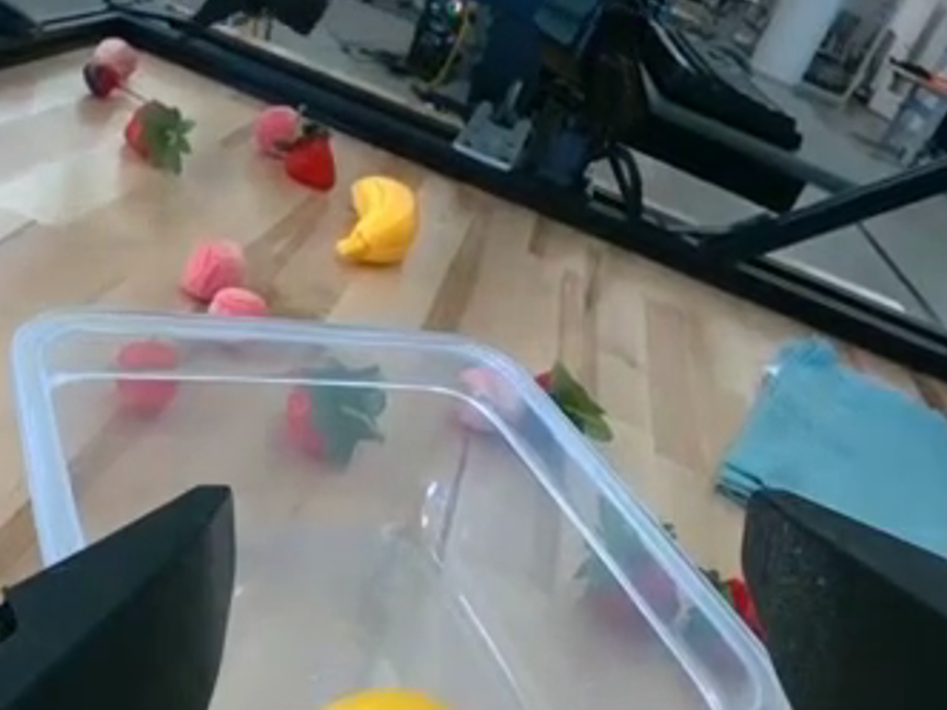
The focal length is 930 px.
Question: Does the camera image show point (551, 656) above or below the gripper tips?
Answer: below

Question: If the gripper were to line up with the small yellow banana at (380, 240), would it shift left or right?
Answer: left

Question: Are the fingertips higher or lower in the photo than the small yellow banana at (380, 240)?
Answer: lower

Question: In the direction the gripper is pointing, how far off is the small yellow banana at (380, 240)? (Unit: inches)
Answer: 17.2in

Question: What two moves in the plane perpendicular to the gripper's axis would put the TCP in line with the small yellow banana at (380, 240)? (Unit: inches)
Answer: left: 1.1in / down: 2.4in

